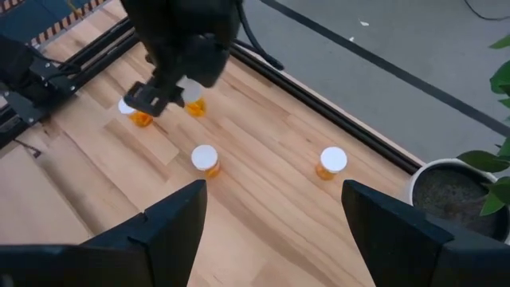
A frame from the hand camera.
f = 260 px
From fingertips to the white cap at <204, 154>, what's the distance? Use cm. 36.3
